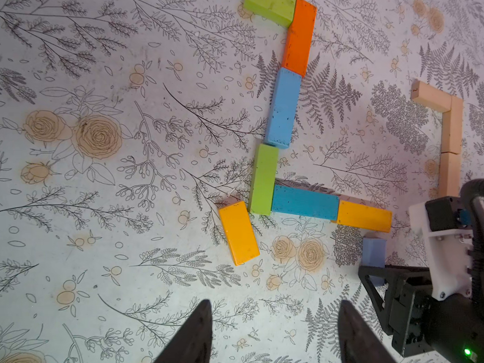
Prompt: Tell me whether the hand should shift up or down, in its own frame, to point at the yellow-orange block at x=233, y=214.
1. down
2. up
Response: 1

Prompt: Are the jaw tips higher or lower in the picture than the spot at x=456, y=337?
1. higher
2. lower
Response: 1

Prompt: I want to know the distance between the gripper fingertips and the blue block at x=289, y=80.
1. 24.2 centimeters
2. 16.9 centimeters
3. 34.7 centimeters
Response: 1

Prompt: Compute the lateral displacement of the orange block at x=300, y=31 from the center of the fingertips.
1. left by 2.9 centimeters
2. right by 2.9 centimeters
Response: 2

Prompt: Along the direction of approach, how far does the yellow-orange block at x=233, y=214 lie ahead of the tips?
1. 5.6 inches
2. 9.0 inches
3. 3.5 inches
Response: 1

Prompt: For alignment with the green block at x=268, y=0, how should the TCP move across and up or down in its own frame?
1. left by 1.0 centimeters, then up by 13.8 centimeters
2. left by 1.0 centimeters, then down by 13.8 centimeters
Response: 1

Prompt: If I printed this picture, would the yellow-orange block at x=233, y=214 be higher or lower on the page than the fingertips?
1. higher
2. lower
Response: 1

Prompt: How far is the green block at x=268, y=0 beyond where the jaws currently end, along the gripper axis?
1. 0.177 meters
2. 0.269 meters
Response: 2

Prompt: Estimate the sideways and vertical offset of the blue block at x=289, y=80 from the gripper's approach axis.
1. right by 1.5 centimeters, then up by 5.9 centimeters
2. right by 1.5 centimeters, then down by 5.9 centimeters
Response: 1

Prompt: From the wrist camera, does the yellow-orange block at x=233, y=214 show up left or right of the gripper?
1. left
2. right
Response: 1

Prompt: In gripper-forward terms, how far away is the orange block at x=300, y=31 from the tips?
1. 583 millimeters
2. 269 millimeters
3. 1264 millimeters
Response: 2

